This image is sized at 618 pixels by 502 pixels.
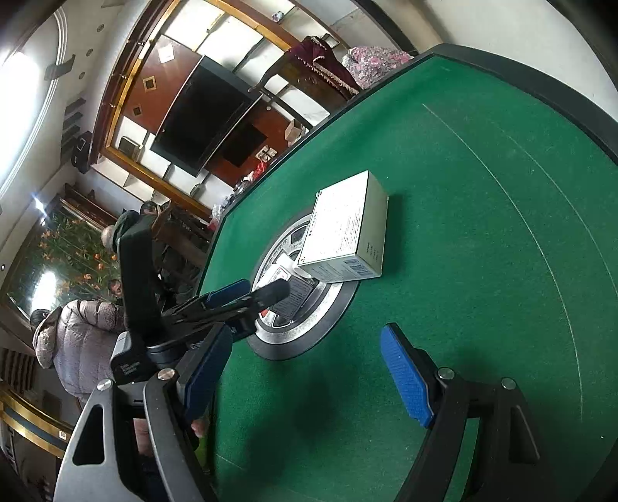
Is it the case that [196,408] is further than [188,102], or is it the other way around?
[188,102]

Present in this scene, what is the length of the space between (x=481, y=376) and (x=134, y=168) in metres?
3.344

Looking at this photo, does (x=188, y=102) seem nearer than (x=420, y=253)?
No

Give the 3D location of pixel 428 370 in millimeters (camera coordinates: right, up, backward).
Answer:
(46, -41, -74)

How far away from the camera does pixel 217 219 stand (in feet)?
8.882

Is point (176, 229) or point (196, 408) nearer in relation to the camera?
point (196, 408)

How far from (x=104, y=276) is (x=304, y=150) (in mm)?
3250

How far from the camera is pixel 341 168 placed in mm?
361

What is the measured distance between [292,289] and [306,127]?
1105 millimetres

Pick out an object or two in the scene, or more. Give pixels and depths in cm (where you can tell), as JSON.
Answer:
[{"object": "hub", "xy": [305, 332], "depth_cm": 24.5}, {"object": "puffy jacket", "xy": [77, 340]}, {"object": "wall television", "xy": [201, 116], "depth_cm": 181.1}, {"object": "large box", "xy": [344, 228], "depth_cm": 20.8}]

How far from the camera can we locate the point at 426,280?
0.172m

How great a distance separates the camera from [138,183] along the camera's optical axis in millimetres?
2422

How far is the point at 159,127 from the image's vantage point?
184.3 centimetres

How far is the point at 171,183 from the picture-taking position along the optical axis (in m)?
2.573

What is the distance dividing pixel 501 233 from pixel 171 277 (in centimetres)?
147.5

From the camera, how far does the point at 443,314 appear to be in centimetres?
14.8

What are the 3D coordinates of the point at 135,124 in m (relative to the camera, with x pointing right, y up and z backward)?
(-1.959, 1.578, -1.861)

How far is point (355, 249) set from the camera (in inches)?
7.32
